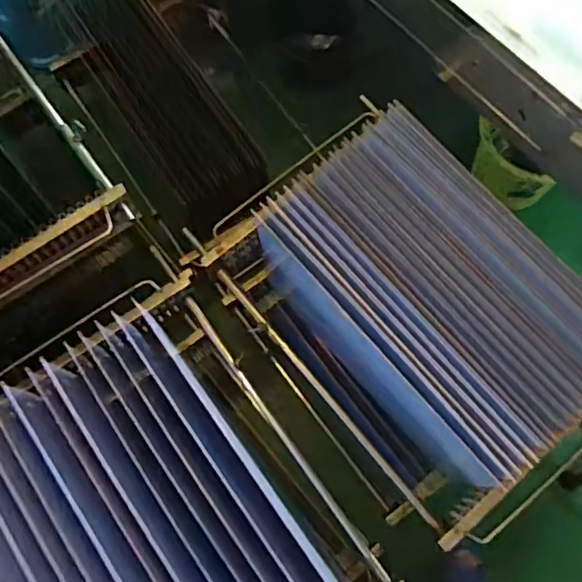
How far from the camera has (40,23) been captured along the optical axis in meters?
1.43

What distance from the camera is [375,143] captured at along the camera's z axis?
829 mm

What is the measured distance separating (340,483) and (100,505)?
1.724ft

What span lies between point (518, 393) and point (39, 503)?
599 mm

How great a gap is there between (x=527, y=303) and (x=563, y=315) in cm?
4.8

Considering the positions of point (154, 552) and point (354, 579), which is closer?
point (154, 552)

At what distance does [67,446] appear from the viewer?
2.308 feet

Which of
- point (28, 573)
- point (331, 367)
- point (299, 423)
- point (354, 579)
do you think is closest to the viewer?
point (28, 573)

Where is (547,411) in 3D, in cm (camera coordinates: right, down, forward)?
(32.2, 15.1, 70.5)

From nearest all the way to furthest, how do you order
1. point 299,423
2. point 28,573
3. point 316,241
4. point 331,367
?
1. point 28,573
2. point 316,241
3. point 331,367
4. point 299,423

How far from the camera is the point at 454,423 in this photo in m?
0.72

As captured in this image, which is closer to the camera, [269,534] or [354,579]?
[269,534]

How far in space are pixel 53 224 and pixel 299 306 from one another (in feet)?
1.44

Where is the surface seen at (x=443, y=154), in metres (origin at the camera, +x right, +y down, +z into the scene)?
(0.216, -0.193, 0.811)

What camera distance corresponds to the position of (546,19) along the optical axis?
81.0cm

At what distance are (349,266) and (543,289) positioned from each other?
262 millimetres

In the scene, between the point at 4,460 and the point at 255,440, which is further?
the point at 255,440

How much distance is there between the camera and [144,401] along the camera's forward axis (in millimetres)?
724

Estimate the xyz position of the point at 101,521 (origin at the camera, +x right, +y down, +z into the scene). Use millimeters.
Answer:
(-222, 269, 677)

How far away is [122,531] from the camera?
674 millimetres

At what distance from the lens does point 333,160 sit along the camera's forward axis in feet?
2.72

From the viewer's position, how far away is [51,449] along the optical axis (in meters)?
0.70

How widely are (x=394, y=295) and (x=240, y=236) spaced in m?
0.25
